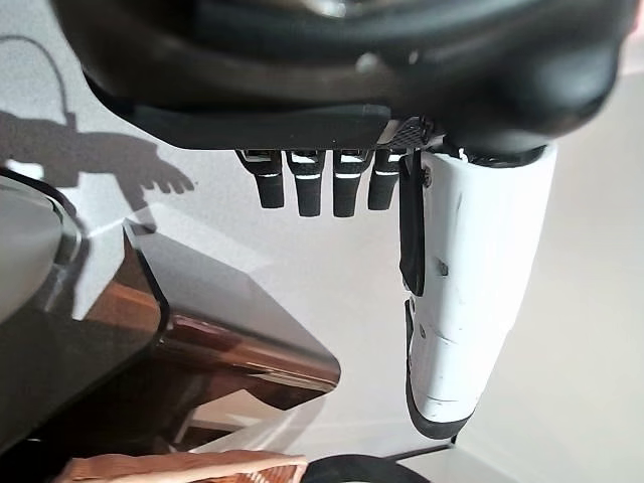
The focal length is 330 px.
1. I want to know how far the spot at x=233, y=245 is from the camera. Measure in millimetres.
687 millimetres
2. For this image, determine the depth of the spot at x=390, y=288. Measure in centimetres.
113.1 centimetres
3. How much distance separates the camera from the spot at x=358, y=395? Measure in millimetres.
1092 millimetres
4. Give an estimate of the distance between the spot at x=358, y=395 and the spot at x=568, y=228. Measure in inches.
38.4 inches
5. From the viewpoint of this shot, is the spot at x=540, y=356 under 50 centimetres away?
nope
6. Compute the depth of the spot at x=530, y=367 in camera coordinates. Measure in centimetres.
130.6 centimetres
